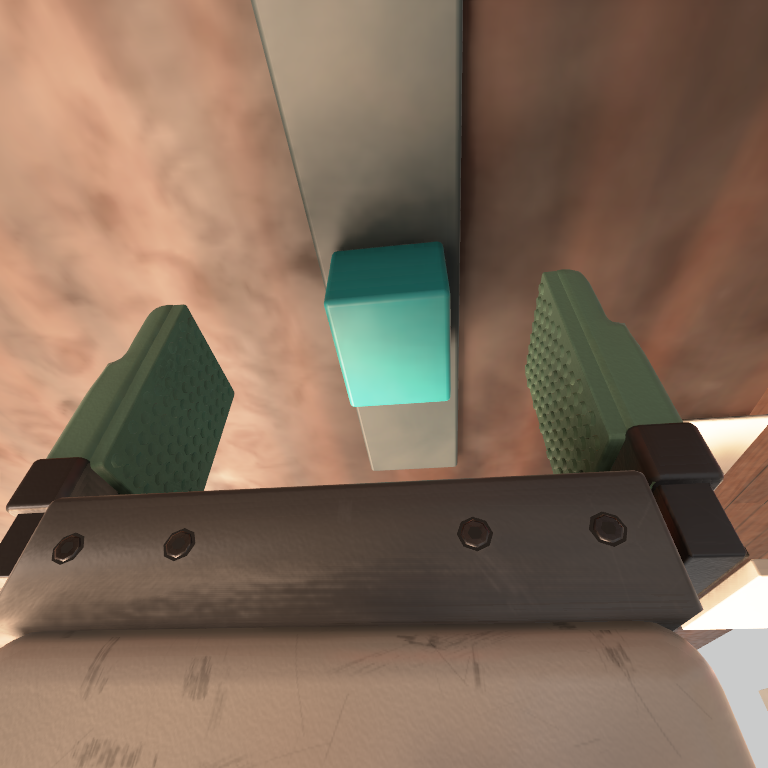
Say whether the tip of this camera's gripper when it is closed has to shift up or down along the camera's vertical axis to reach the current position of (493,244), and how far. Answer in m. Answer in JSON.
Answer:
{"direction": "up", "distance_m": 0.037}

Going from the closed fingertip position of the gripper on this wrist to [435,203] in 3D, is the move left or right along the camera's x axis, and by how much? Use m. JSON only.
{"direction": "right", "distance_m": 0.021}

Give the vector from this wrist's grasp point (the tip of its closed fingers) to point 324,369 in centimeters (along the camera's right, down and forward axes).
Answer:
(-2.3, 0.6, 7.5)

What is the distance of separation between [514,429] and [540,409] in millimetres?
121

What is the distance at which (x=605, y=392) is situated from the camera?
84 millimetres

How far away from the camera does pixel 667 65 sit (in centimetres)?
11.8

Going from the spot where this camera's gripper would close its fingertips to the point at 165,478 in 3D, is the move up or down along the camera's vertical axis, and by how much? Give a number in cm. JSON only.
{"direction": "down", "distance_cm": 3.6}

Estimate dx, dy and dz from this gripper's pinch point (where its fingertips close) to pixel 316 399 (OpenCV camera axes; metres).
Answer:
(-0.029, 0.021, 0.091)

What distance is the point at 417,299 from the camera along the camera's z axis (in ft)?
0.424

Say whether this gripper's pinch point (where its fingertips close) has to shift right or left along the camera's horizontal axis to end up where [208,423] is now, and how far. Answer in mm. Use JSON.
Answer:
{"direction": "left", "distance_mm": 46}

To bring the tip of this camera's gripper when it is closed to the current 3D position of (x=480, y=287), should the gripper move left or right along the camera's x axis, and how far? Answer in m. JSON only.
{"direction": "right", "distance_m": 0.042}

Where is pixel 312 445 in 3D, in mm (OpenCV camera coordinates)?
(-41, 35, 252)

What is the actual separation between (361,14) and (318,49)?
1.3 centimetres

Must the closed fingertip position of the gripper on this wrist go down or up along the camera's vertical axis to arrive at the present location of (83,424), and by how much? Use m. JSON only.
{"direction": "down", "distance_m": 0.022}

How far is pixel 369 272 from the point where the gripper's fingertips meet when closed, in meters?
0.024

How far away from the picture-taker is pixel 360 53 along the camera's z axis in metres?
0.110

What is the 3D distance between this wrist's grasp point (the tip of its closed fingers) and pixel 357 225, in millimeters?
41

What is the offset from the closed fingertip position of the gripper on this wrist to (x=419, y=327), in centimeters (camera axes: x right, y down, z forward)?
(1.6, -0.5, 0.6)

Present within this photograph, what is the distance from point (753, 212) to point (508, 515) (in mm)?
156

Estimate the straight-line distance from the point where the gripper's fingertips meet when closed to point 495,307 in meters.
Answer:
0.071
